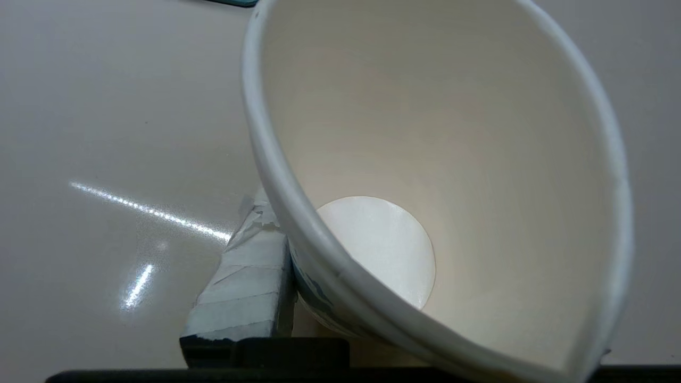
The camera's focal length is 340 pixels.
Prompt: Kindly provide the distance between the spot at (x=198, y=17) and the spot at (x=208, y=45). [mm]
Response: 19 mm

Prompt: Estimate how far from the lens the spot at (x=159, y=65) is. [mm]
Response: 200 mm

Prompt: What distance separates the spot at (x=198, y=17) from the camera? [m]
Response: 0.210 m

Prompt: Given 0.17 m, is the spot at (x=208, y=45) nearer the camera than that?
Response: No

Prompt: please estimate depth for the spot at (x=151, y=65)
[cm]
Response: 20.0 cm

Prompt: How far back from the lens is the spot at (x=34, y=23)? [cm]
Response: 19.6 cm

